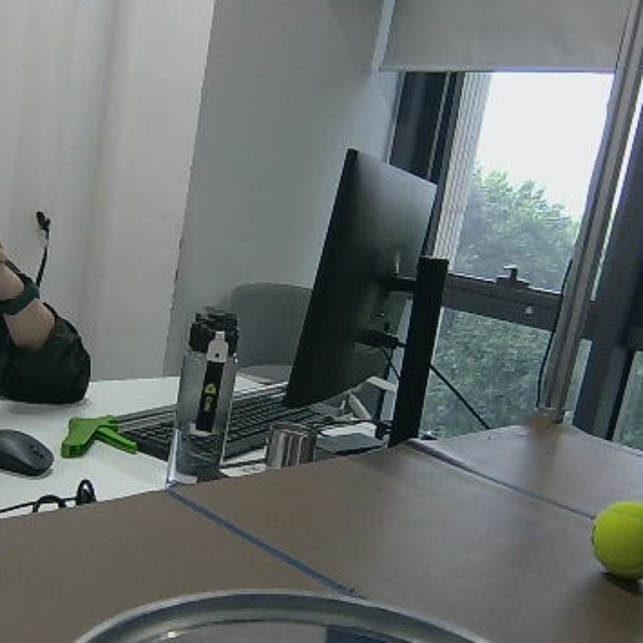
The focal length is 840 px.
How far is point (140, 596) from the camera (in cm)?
57.9
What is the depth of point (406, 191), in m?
1.205
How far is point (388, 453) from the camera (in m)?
1.026
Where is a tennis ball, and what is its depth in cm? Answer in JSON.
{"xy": [633, 540], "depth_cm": 72.2}
